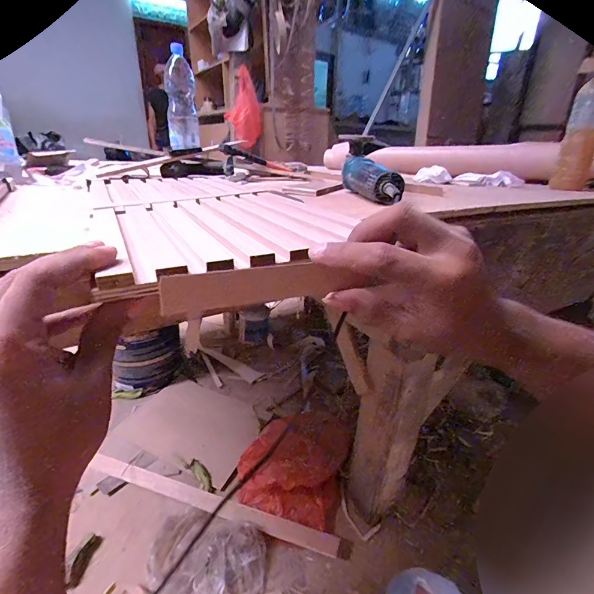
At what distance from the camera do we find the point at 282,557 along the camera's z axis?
2.783 feet

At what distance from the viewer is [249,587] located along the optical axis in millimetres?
787

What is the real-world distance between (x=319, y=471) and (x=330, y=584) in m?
0.26

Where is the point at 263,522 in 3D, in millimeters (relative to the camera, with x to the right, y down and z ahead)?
(-89, 591, 895)

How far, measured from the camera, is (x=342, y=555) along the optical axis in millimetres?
872

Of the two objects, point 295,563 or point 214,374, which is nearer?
point 295,563

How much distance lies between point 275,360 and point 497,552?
94.8 cm

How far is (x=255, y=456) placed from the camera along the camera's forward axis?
41.19 inches

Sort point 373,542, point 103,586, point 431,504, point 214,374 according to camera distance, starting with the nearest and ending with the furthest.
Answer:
point 103,586 < point 373,542 < point 431,504 < point 214,374

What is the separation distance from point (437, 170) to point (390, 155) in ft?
1.61

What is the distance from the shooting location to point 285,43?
223.7 cm

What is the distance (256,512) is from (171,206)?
830 mm

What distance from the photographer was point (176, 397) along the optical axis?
1381 millimetres

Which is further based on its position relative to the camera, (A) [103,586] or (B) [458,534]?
(B) [458,534]

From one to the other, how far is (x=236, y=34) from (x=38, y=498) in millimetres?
2661

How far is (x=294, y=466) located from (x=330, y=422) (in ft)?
0.73

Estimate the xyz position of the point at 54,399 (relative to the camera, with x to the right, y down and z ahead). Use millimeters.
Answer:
(-131, 56, 184)

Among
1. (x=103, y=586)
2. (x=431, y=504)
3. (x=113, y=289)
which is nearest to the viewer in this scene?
(x=113, y=289)

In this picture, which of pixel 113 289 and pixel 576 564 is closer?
pixel 113 289

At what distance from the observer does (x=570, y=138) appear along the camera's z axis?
3.580 ft

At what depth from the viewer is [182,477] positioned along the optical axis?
39.92 inches

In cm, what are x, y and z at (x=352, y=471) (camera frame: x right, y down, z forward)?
(16.7, 52.6, 103.0)

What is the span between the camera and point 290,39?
2.31 m
